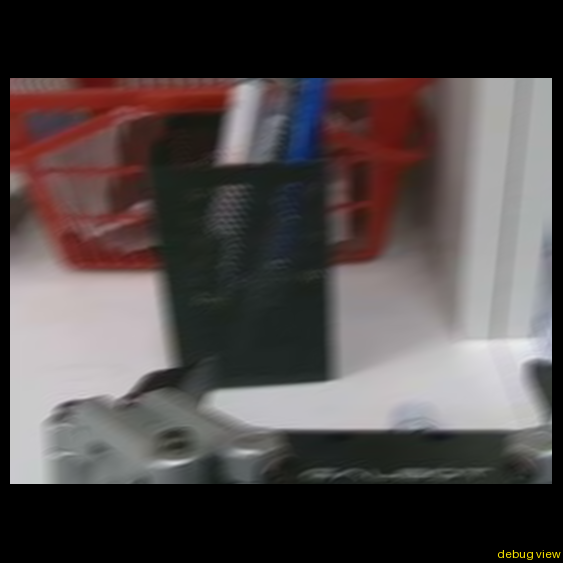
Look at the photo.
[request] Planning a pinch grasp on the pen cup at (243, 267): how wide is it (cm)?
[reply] Approximately 7.0 cm.
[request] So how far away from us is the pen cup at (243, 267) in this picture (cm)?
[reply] Approximately 27.8 cm.
